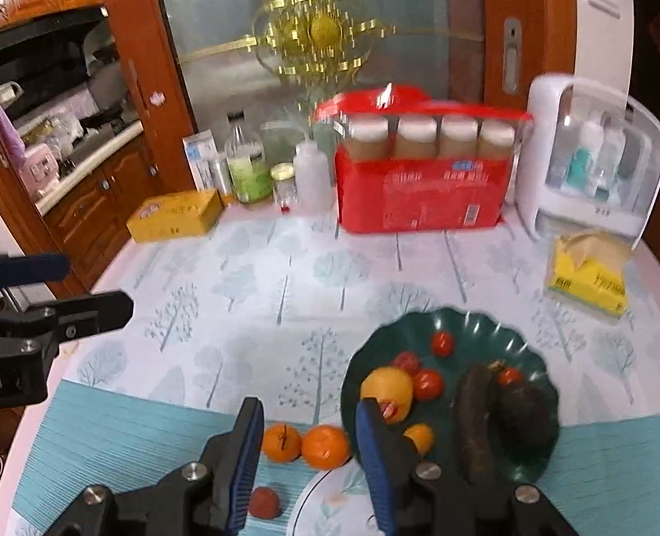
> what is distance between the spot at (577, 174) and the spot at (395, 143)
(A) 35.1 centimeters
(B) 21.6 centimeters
A
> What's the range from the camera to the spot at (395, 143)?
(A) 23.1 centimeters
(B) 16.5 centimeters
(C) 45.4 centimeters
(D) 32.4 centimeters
C
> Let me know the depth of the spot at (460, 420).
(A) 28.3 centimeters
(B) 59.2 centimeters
A
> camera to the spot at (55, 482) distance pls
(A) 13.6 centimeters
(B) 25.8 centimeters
B
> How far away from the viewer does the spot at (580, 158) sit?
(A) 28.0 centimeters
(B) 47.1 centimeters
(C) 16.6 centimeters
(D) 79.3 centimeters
B
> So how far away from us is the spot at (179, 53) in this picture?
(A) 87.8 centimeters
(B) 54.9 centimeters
B
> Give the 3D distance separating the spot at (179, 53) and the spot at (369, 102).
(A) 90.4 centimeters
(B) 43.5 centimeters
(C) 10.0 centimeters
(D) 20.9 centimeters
B
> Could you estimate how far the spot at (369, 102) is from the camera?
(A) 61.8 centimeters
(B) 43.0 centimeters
B
